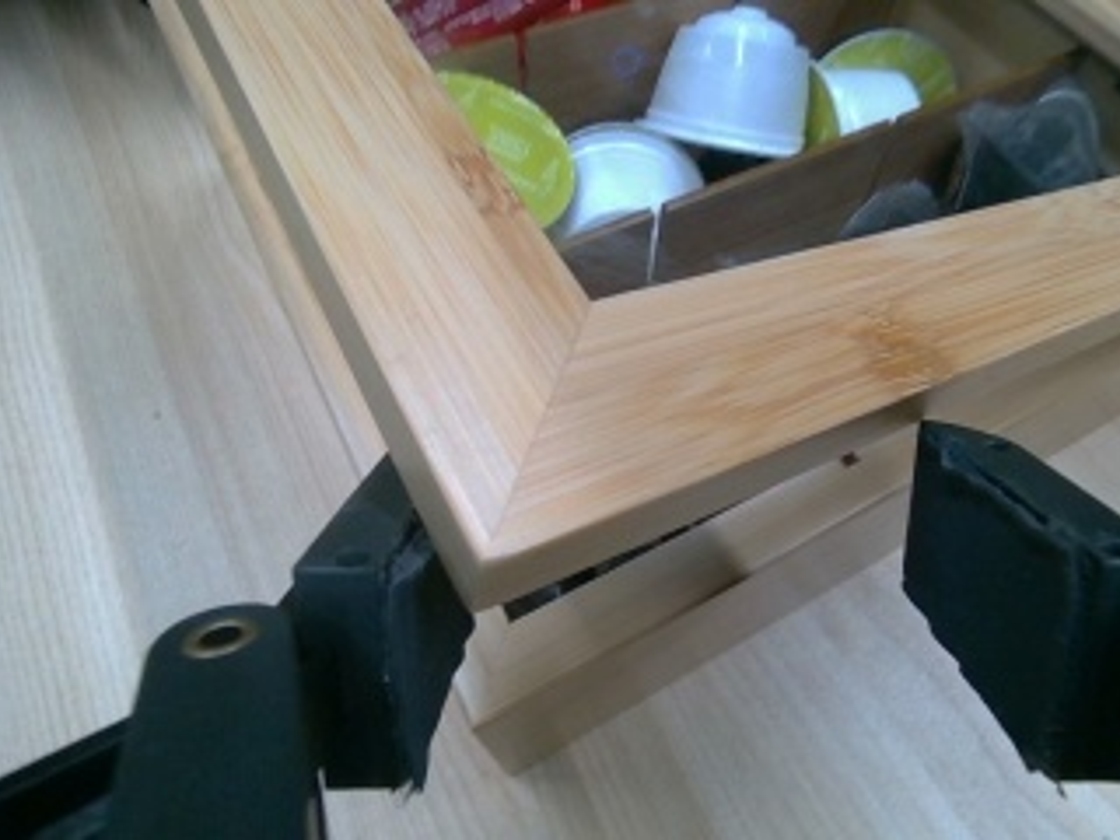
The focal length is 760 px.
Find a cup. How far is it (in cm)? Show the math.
Pixel: (729, 96)
Endpoints: (667, 64), (807, 92)
Size in the image = sqrt((807 - 667)^2 + (92 - 64)^2) = 143 px
Physical size: about 3.9 cm
Depth = focal length * physical size / size in the image = 760 * 3.9 / 143 = 20.7 cm
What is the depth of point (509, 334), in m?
0.081
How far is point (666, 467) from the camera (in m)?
0.075
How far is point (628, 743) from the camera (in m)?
0.182
